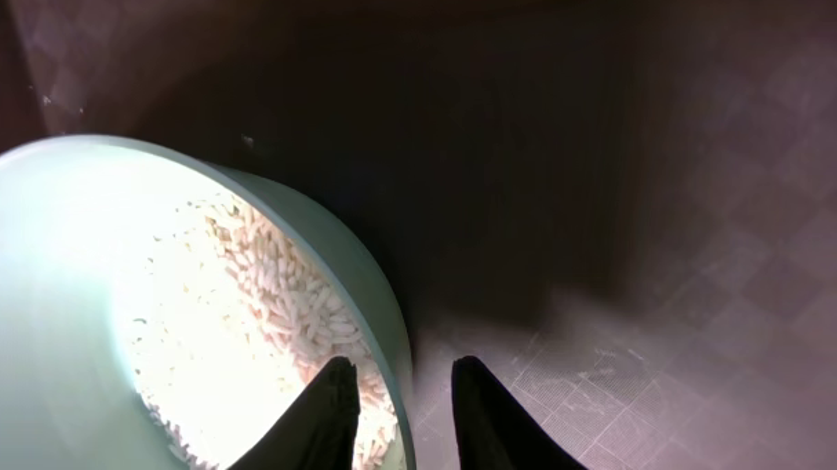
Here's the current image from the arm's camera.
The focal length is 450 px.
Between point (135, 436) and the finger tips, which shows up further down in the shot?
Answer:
point (135, 436)
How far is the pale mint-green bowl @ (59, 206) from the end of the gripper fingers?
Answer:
about 9.3 centimetres
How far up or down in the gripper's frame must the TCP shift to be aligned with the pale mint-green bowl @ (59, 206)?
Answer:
2.8 centimetres up
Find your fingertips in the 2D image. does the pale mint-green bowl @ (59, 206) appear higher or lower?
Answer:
higher
